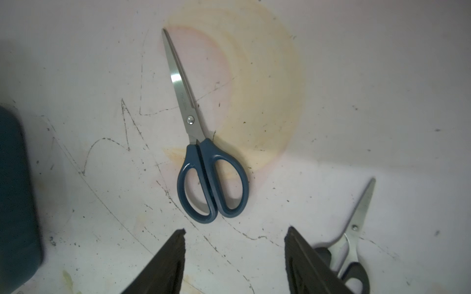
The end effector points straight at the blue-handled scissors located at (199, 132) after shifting 3.2 centimetres left and 3.0 centimetres up.
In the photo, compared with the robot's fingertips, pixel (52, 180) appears higher.
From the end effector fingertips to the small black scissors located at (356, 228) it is 10.8 centimetres.
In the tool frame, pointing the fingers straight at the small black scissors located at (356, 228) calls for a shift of 10.0 centimetres right and 2.9 centimetres down.
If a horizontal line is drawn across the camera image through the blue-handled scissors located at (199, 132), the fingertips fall below it.
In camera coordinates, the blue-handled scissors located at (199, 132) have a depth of 14.9 centimetres.
